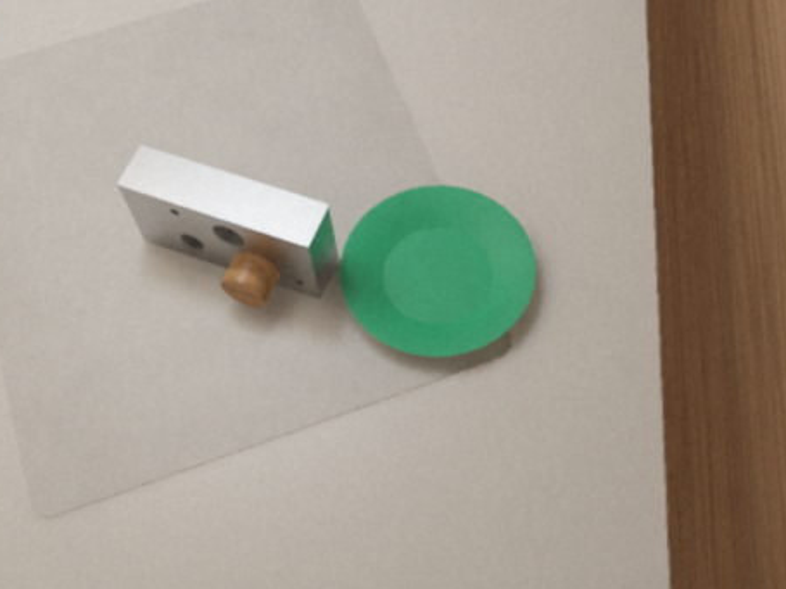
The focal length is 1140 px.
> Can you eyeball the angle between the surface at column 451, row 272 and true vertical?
90°
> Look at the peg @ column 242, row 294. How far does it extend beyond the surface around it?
3.2cm
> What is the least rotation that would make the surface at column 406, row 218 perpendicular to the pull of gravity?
22°
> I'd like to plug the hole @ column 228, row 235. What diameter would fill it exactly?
3.1cm
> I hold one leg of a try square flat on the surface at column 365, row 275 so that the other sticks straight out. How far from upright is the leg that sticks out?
21°
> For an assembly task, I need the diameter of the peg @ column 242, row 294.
4.5cm
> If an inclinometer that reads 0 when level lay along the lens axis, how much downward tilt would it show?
62°
